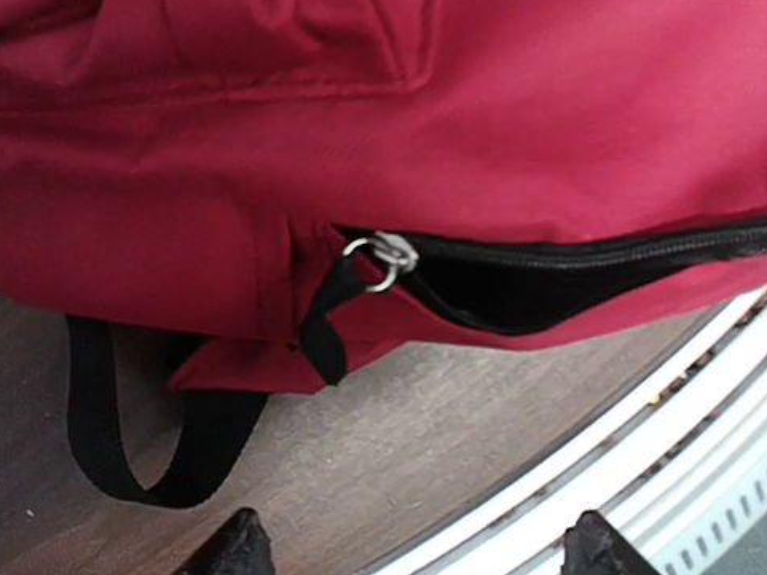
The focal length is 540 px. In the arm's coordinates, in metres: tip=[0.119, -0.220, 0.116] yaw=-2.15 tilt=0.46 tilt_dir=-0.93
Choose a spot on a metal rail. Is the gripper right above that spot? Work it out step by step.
Metal rail: pixel (718, 422)
Where the gripper would land: (369, 400)
Error right in the image ≈ 0.172 m
Error up in the image ≈ -0.025 m
Image right, in the arm's axes = (cos(yaw), sin(yaw)) = (cos(-2.15), sin(-2.15)) = (-0.547, -0.837)
Image up, in the arm's axes = (-sin(yaw), cos(yaw)) = (0.837, -0.547)
Move = error right * image right + error up * image up = 0.172 * (-0.547, -0.837) + (-0.025) * (0.837, -0.547) = (-0.115, -0.130) m
Goal = tip + move = (0.119, -0.220) + (-0.115, -0.130) = (0.004, -0.350) m
Length of the move = sqrt((-0.115)^2 + (-0.130)^2) = 0.174 m
Lined up (within 0.02 m)? 0.174 >= 0.02, so no
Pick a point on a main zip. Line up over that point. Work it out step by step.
Main zip: pixel (590, 271)
Where the gripper would land: (369, 400)
Error right in the image ≈ 0.046 m
Error up in the image ≈ 0.052 m
Image right, in the arm's axes = (cos(yaw), sin(yaw)) = (cos(-2.15), sin(-2.15)) = (-0.547, -0.837)
Image up, in the arm's axes = (-sin(yaw), cos(yaw)) = (0.837, -0.547)
Move = error right * image right + error up * image up = 0.046 * (-0.547, -0.837) + 0.052 * (0.837, -0.547) = (0.018, -0.067) m
Goal = tip + move = (0.119, -0.220) + (0.018, -0.067) = (0.137, -0.287) m
Length of the move = sqrt(0.018^2 + (-0.067)^2) = 0.069 m
Already lined up (within 0.02 m)? 0.069 >= 0.02, so no
